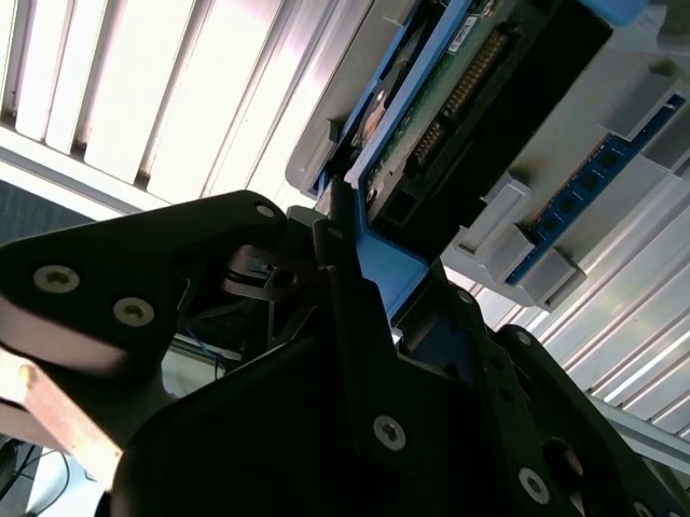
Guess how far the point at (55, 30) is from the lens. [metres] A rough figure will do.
0.23
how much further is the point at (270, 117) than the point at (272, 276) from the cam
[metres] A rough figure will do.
0.14
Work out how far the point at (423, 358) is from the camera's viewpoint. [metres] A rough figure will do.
0.12
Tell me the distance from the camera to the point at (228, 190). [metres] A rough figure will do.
0.27
